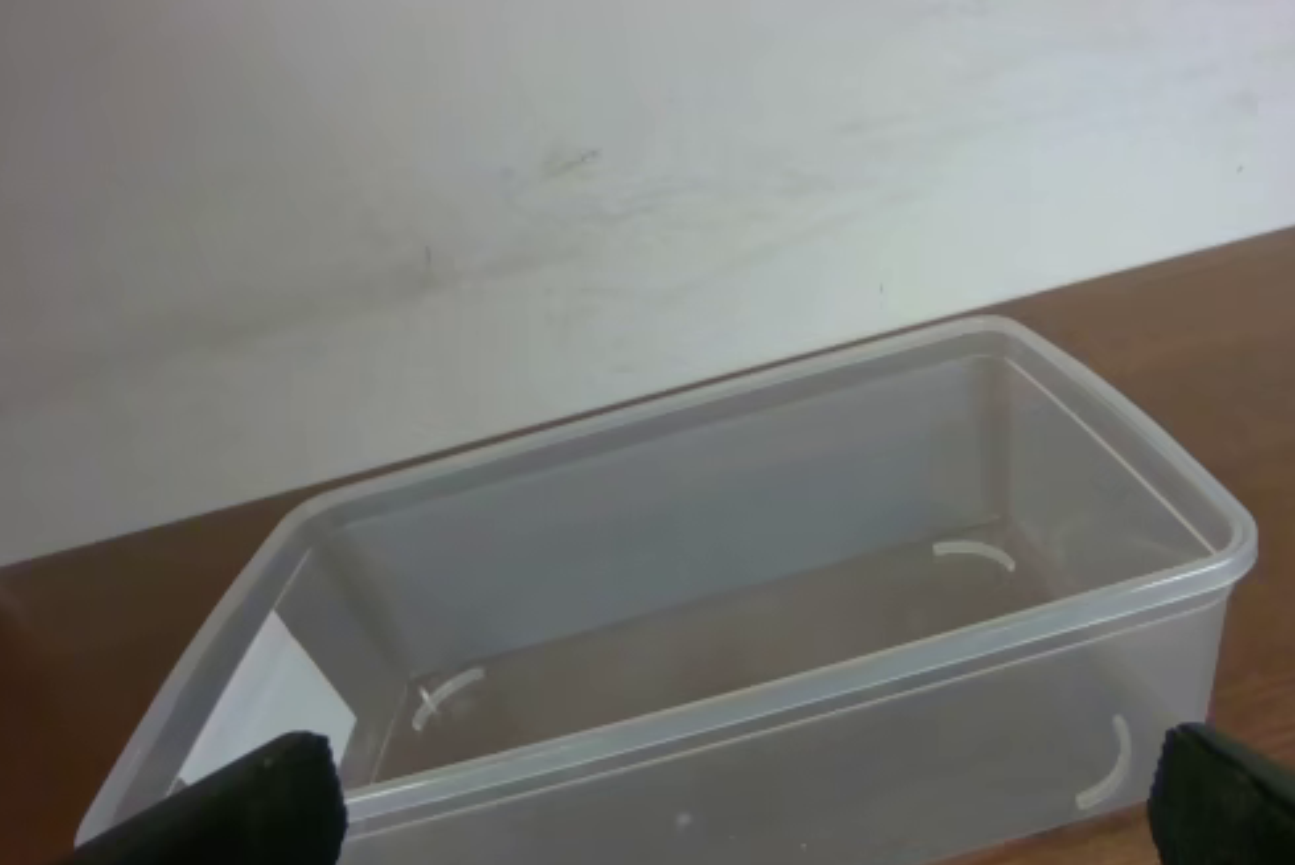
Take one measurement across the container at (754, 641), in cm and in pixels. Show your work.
Physical size ≈ 31.6 cm
Edges: (86, 821), (1239, 510)
Size in the image = √((1239 - 86)² + (821 - 510)²) = 1194 px
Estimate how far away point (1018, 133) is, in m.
0.575
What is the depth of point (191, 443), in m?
0.614
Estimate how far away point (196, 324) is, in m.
0.575
